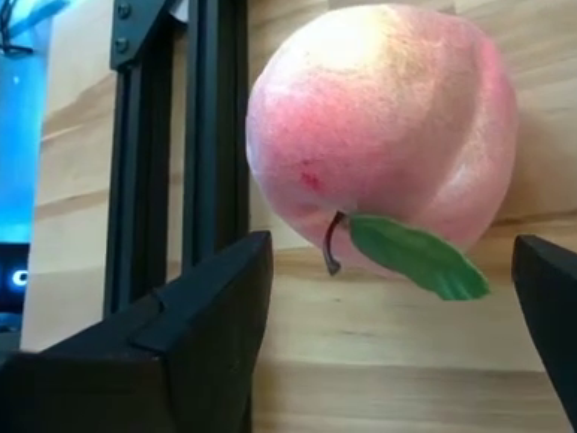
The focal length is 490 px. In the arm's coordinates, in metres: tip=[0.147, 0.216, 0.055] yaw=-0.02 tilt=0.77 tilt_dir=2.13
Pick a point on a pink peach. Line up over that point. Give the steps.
Pink peach: at (383, 135)
Where the gripper would land: (394, 253)
Error right in the picture: about 0.000 m
Error up in the picture: about 0.026 m
Picture right, in the arm's axes = (cos(yaw), sin(yaw)) = (cos(-0.02), sin(-0.02)) = (1.000, -0.020)
Picture up, in the arm's axes = (-sin(yaw), cos(yaw)) = (0.020, 1.000)
Move = error right * picture right + error up * picture up = 0.000 * (1.000, -0.020) + 0.026 * (0.020, 1.000) = (0.001, 0.026) m
New position = tip + move = (0.147, 0.216) + (0.001, 0.026) = (0.148, 0.242) m
Distance to move = sqrt(0.001^2 + 0.026^2) = 0.026 m
Already lined up (within 0.02 m)? 0.026 >= 0.02, so no
